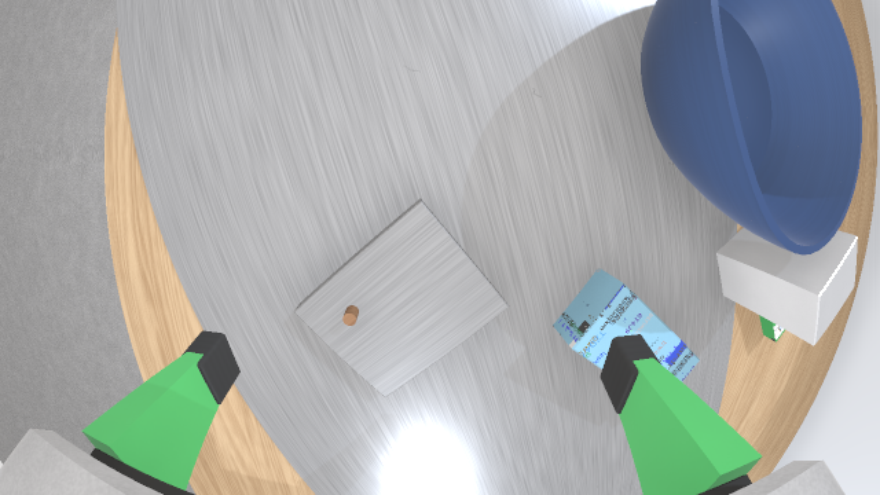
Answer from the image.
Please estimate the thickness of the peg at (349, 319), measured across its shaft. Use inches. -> 0.2 in
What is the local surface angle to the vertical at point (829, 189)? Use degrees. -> 7 deg
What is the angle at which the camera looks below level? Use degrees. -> 75 deg
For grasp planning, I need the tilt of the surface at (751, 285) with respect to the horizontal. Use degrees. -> 90 deg
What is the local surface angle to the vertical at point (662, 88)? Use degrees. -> 19 deg
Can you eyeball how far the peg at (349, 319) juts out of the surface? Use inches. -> 0.3 in
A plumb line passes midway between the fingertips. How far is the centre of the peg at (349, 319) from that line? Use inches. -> 1.0 in
